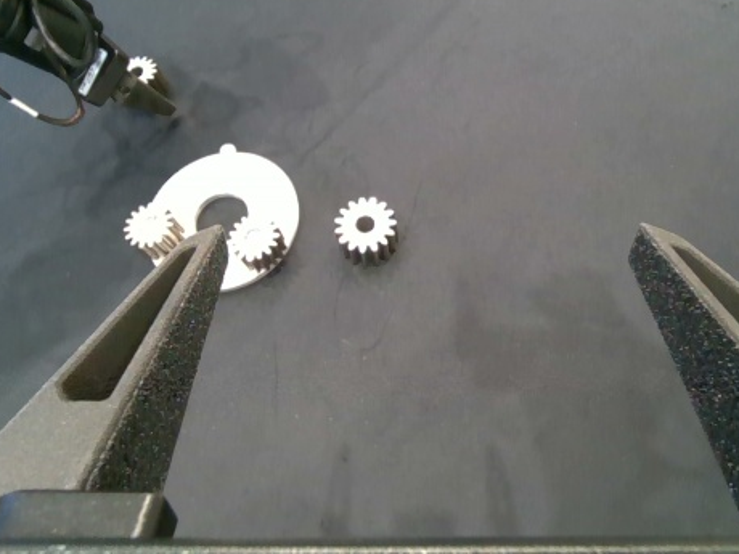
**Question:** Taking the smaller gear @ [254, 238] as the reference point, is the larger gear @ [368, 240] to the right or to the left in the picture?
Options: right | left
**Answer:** right

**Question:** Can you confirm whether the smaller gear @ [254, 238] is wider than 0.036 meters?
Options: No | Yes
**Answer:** Yes

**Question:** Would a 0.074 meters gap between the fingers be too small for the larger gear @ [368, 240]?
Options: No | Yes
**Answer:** No

